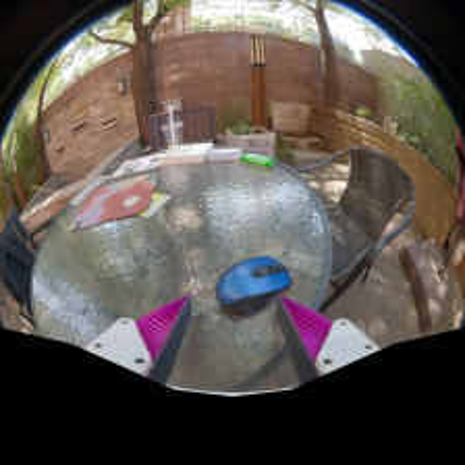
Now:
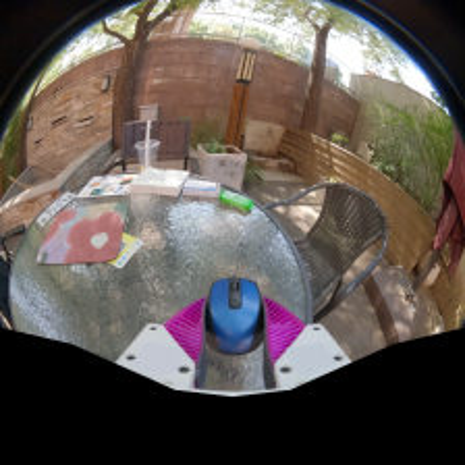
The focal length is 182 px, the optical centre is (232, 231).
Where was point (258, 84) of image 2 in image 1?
[275, 67]
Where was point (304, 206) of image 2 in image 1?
[338, 181]
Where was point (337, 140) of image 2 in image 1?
[362, 114]
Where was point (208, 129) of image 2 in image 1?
[235, 115]
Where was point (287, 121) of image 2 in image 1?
[311, 100]
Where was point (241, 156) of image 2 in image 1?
[270, 135]
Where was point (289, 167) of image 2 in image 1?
[320, 144]
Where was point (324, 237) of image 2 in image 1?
[355, 203]
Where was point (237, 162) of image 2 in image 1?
[267, 142]
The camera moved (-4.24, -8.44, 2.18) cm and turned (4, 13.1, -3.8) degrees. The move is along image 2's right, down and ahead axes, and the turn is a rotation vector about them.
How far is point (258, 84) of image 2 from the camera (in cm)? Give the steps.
In image 1: (275, 67)
Lens distortion: too large to triangulate
Estimated depth ≈ 260.2 cm
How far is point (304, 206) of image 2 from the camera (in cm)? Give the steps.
In image 1: (338, 181)
Lens distortion: too large to triangulate
Estimated depth ≈ 217.9 cm
